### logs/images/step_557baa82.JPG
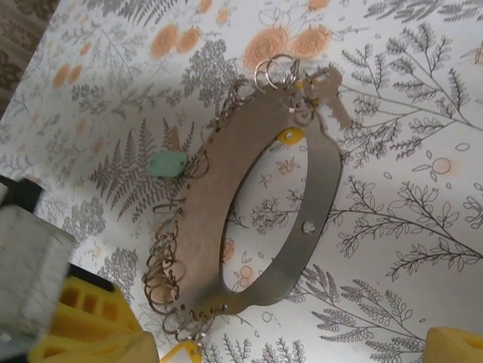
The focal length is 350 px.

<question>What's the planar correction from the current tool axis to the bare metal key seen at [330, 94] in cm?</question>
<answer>right by 2.9 / up by 4.6</answer>
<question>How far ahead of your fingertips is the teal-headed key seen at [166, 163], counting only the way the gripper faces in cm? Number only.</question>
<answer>21.5</answer>
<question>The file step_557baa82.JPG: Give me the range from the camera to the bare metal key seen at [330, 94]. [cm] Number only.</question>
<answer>23.0</answer>
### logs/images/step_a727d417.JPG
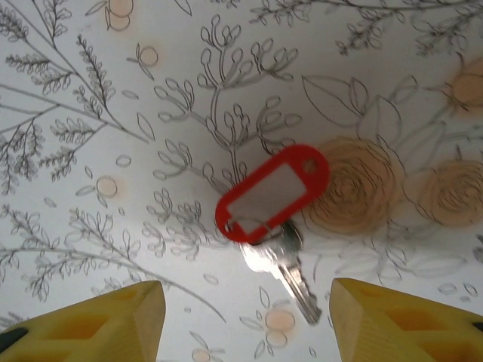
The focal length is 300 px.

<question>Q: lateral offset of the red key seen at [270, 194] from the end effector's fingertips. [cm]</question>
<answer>right by 0.9</answer>
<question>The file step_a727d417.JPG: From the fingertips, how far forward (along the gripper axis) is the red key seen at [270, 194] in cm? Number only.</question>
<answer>3.1</answer>
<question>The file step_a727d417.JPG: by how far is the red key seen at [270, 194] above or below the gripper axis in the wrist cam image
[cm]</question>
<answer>up by 1.9</answer>
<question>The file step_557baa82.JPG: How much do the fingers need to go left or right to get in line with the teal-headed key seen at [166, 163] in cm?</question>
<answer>left by 10.1</answer>
